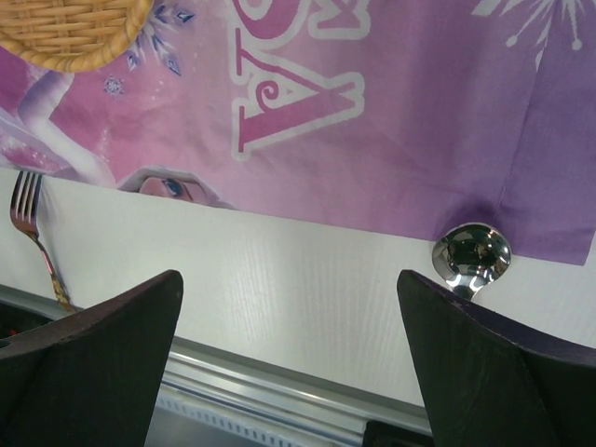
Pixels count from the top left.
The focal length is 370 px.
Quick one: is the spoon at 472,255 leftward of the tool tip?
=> nope
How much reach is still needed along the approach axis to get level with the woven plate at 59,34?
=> That'd be 14.5 centimeters.
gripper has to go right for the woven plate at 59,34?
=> nope
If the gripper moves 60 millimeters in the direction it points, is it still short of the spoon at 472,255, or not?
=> nope
